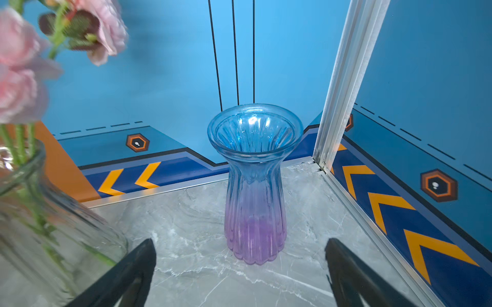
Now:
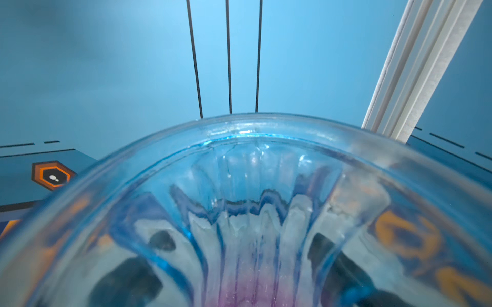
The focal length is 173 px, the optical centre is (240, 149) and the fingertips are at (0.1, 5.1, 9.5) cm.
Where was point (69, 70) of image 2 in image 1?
[149, 80]
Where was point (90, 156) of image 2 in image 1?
[158, 130]
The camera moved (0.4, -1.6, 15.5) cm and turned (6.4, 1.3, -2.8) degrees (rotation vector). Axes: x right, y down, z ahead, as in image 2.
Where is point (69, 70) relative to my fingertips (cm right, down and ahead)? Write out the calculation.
Same point in image 1: (149, 80)
Lens distortion: small
Corrected for the turn = (149, 80) rotated by (-6.4, -1.3, 2.8) degrees = (151, 97)
Shift in x = 151 − 69 = 82 px
Pixels from centre = 151 − 240 = -89 px
Depth = (focal length × move right − pixels from centre × move ahead) / shift = (173 × 0.4 − (-89) × 15.5) / 82 = (69.2 − (-1379.5)) / 82 = 1448.7 / 82 = 17.7 cm
Right of the camera ≈ -17.7 cm
Down from the camera ≈ -7.6 cm
From the fingertips = (right, down, depth) − fingertips = (-17.7, -7.6, 17.7) − (0.1, 5.1, 9.5) = (-17.8, -12.7, 8.2) cm
Between the fingers? no
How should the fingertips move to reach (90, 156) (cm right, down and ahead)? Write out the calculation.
Same point in image 1: (158, 130)
Lens distortion: small
Corrected for the turn = (158, 130) rotated by (-6.4, -1.3, 2.8) degrees = (154, 145)
Shift in x = 154 − 90 = 64 px
Pixels from centre = 154 − 240 = -86 px
Depth = (focal length × move right − pixels from centre × move ahead) / shift = (173 × 0.4 − (-86) × 15.5) / 64 = (69.2 − (-1333)) / 64 = 1402.2 / 64 = 21.9 cm
Right of the camera = (x − centre x) × depth / focal length = (90 − 240) × 21.9 / 173 = -19.0 cm
Down from the camera = (y − centre y) × depth / focal length = (156 − 149) × 21.9 / 173 = 0.9 cm
From the fingertips = (right, down, depth) − fingertips = (-19.0, 0.9, 21.9) − (0.1, 5.1, 9.5) = (-19.1, -4.2, 12.4) cm
Between the fingers? no
